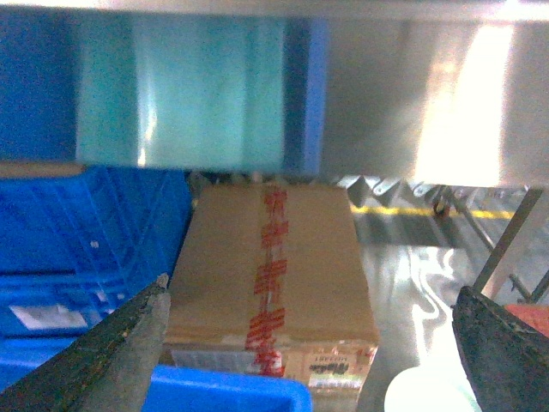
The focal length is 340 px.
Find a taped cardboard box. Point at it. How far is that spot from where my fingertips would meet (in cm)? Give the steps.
Where the fingertips would meet: at (310, 291), depth ≈ 10.1 cm
Taped cardboard box: at (269, 287), depth ≈ 64.6 cm
Forward = object depth − fingertip depth = 64.6 − 10.1 = 54.5 cm
Right of the fingertips ≈ -2.9 cm
Down from the fingertips ≈ 11.6 cm
Total distance = √(forward² + right² + down²) = √(54.5² + (-2.9)² + 11.6²) = 55.8 cm
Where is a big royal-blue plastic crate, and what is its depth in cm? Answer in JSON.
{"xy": [88, 238], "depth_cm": 44.0}
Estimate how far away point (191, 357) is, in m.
0.581
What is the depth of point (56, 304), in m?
0.503
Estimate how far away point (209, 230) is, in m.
0.763
